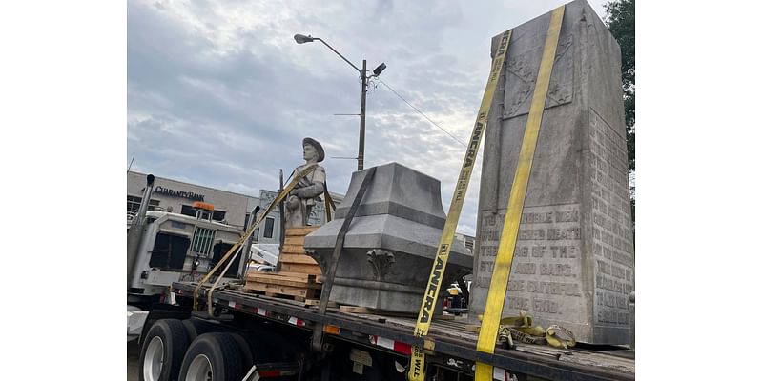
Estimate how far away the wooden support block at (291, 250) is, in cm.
695.3
